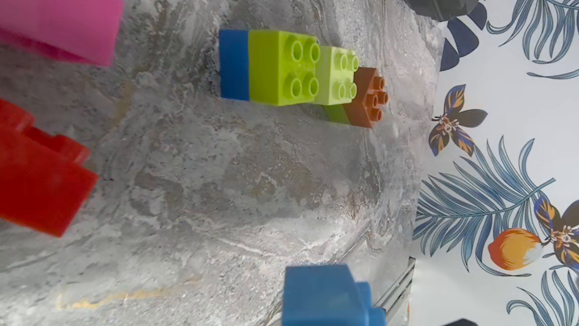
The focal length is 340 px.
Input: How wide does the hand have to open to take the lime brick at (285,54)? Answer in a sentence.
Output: That'd be about 3.3 centimetres.
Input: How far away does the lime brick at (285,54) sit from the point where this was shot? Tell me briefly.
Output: Somewhere near 15.9 centimetres.
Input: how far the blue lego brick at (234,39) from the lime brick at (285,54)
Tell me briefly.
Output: ~2.7 centimetres
